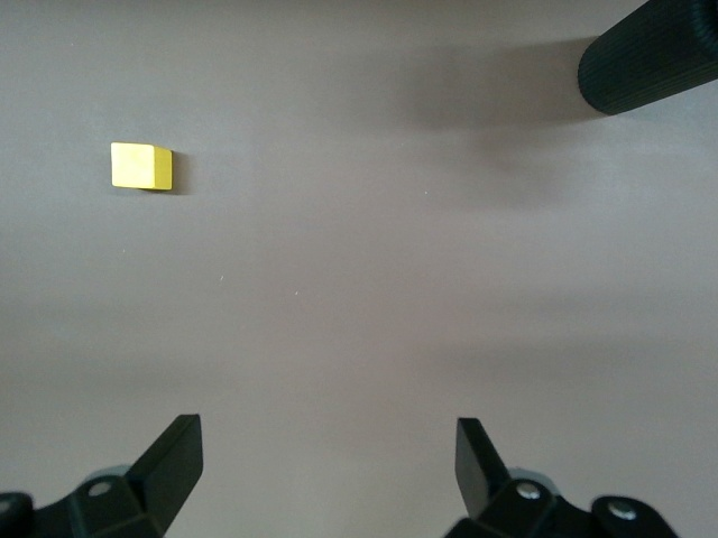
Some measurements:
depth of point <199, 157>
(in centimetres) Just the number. 53.5
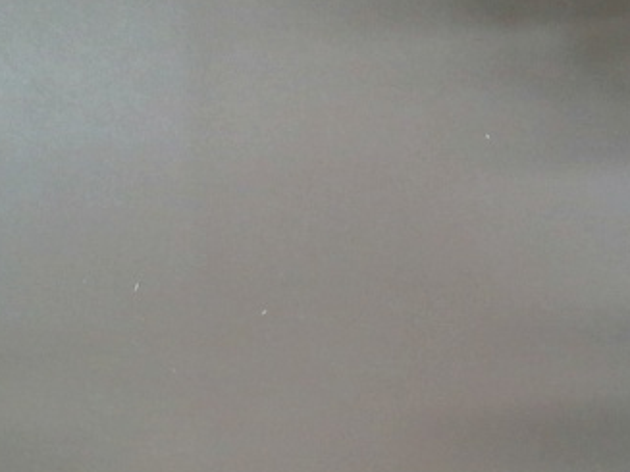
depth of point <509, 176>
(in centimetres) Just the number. 54.0
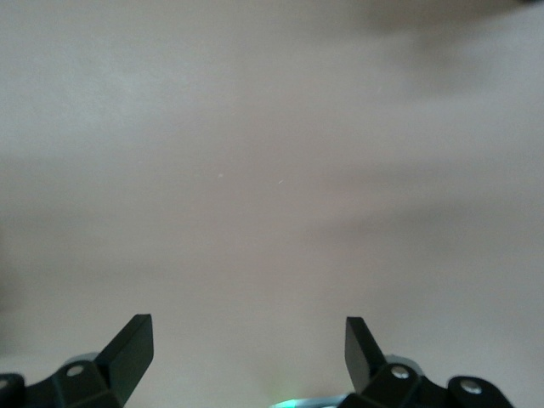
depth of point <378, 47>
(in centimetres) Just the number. 48.0
